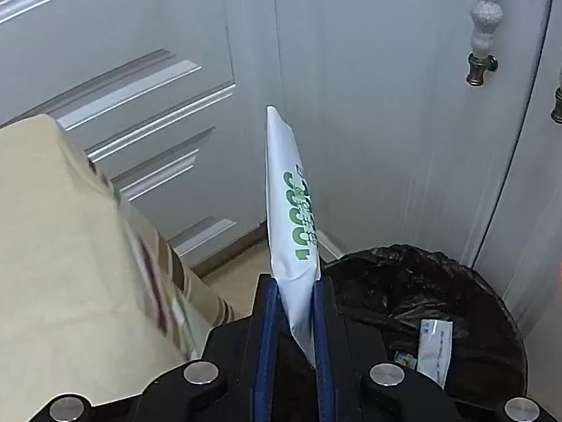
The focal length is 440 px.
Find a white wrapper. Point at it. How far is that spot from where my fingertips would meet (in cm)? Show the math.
Where the fingertips would meet: at (296, 297), depth ~ 13.1 cm
White wrapper: at (293, 241), depth ~ 13.1 cm
Forward = object depth - fingertip depth = 13.1 - 13.1 = 0.0 cm
Right of the fingertips ~ -0.1 cm
Down from the fingertips ~ -1.7 cm
Total distance = sqrt(forward**2 + right**2 + down**2) = sqrt(0.0**2 + (-0.1)**2 + (-1.7)**2) = 1.7 cm
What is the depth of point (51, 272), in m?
0.188
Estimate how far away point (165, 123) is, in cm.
58.8
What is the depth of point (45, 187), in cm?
23.8
